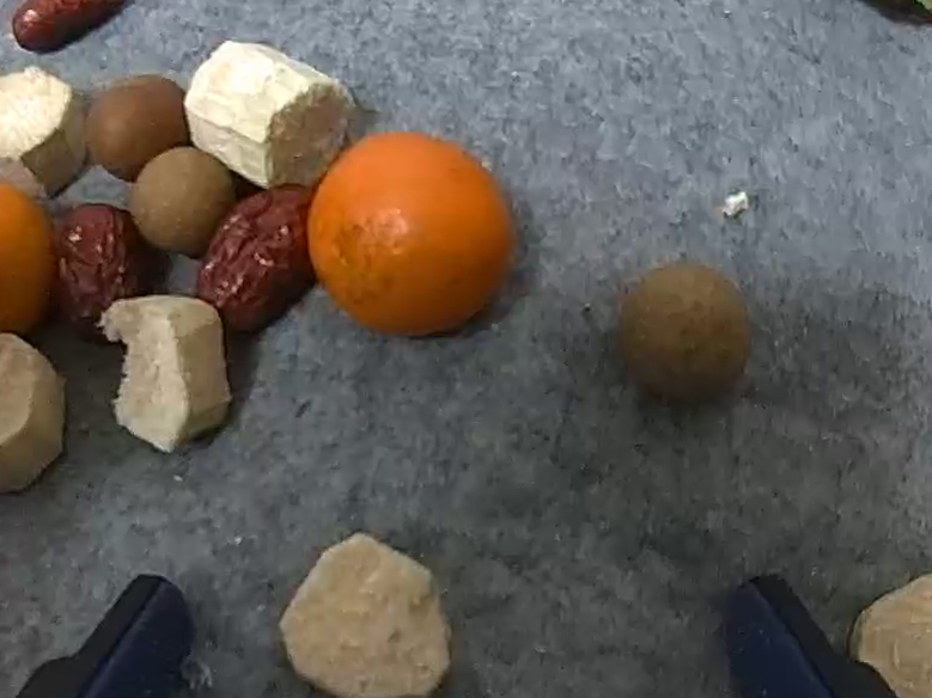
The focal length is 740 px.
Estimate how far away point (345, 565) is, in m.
0.094
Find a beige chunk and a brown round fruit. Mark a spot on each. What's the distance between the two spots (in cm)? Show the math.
Beige chunk: at (366, 634), depth ≈ 9.0 cm
Brown round fruit: at (686, 320), depth ≈ 10.2 cm
Difference across the image ≈ 6.0 cm
Depth difference = 10.2 - 9.0 = 1.2 cm
Total distance = √(difference across the image² + depth difference²) = √(6.0² + 1.2²) = 6.1 cm
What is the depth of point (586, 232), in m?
0.121
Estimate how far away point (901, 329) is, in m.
0.110
